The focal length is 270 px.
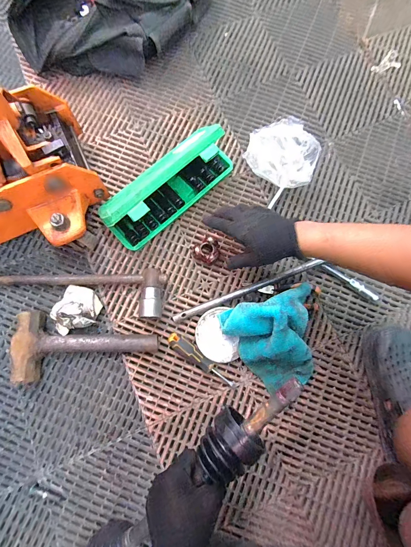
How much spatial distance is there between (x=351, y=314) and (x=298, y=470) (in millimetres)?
307

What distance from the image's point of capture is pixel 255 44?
2.233 feet

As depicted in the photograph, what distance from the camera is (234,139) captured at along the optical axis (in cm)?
63.2

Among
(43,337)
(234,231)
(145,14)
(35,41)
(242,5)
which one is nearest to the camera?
(234,231)

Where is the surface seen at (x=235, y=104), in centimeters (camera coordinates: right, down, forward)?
(7.2, -40.4, 65.3)

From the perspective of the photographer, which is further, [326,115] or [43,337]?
[326,115]

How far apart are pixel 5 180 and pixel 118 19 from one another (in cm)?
41.7

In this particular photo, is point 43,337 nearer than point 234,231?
No

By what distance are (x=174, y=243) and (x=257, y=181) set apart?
0.764ft

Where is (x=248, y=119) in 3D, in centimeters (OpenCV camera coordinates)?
(10.1, -36.1, 64.3)

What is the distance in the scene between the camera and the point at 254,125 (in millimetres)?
642

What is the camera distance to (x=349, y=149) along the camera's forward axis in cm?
63.6

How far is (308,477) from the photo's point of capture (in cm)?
48.9

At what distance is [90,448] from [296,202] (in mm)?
634

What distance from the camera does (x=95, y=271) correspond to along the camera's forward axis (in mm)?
567

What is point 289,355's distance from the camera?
481 millimetres

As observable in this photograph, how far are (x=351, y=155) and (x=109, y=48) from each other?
1.917ft

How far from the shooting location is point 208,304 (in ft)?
1.766

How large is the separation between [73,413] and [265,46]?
0.926m

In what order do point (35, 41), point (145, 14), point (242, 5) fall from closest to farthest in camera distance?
1. point (145, 14)
2. point (35, 41)
3. point (242, 5)

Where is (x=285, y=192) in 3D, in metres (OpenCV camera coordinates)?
(0.178, -0.181, 0.611)

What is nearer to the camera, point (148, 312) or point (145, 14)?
point (148, 312)

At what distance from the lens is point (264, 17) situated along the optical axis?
2.300 feet
